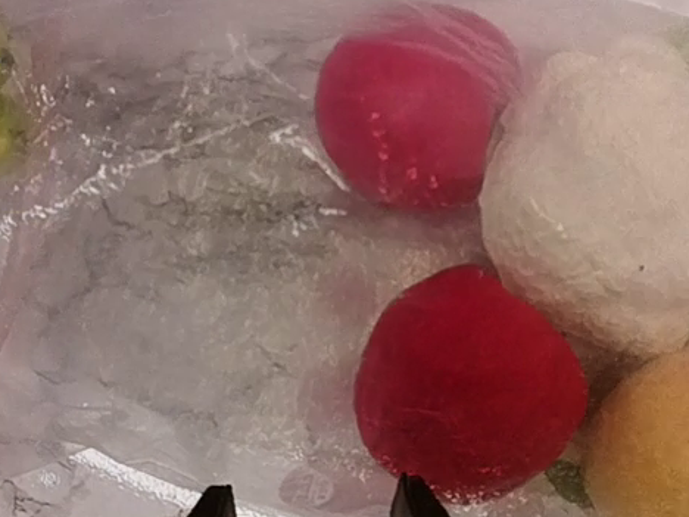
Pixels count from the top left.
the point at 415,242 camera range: 8.2 inches
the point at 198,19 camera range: 9.8 inches
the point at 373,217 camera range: 8.4 inches
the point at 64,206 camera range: 9.4 inches
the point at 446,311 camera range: 5.5 inches
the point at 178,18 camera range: 9.9 inches
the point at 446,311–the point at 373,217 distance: 3.2 inches
